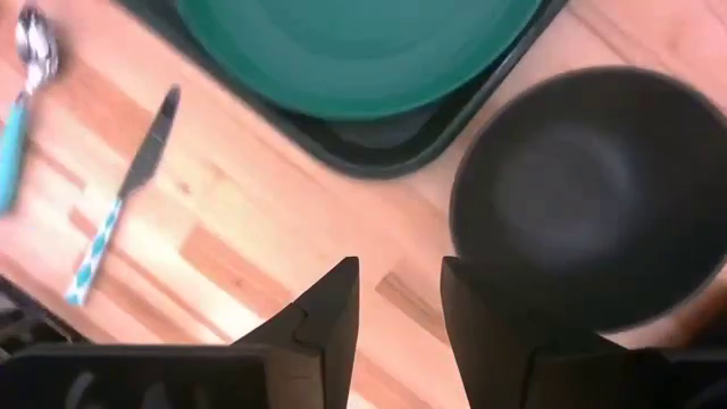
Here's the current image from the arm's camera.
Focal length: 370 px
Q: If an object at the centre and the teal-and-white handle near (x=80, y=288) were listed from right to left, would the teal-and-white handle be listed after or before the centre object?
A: after
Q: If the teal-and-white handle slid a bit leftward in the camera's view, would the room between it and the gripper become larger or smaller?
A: larger
